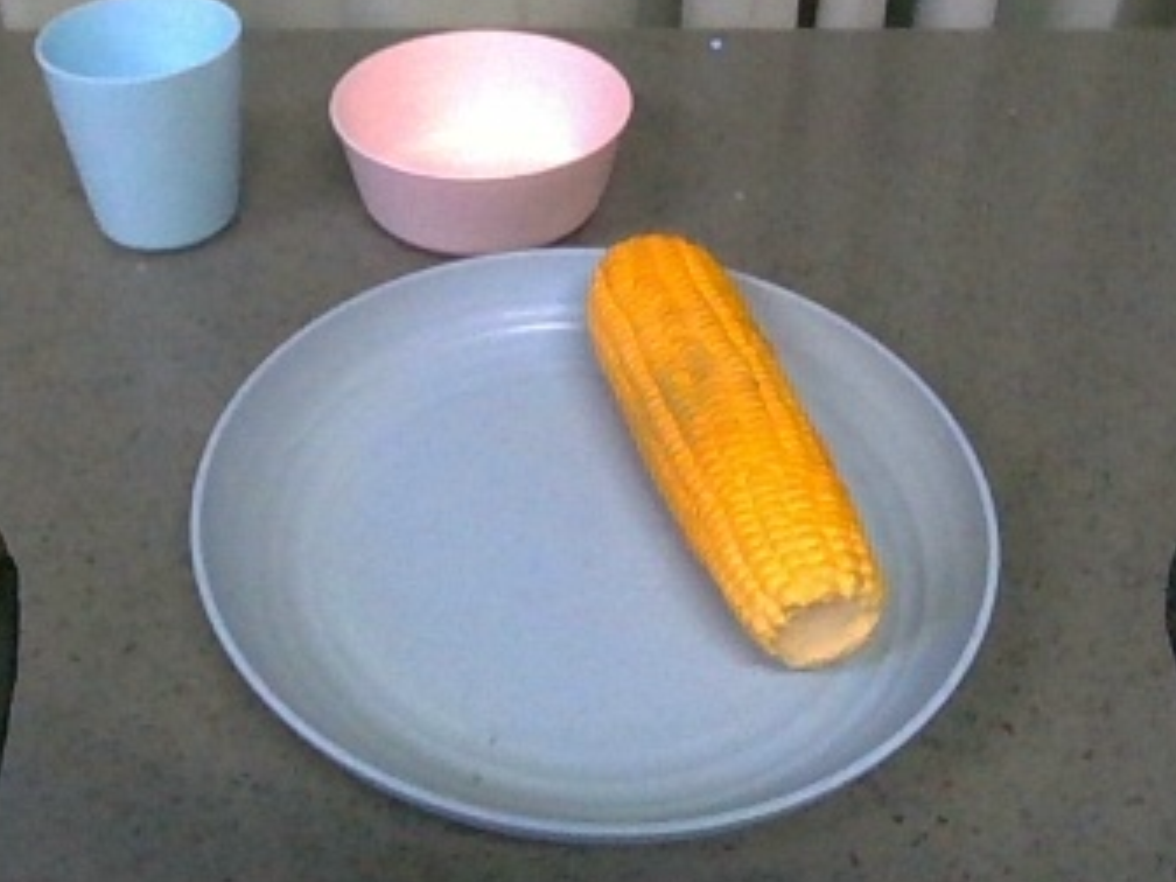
### Putting the light blue cup into the spot the corn currently occupies means moving it which way in the image, right or left?
(1) left (2) right
(2)

### From the viewpoint of someone looking back toward the camera, is the corn left of the light blue cup?
(1) yes (2) no
(1)

### Working up from the photo's lower edge, would the light blue cup be met sooner than the corn?
(1) no (2) yes
(1)

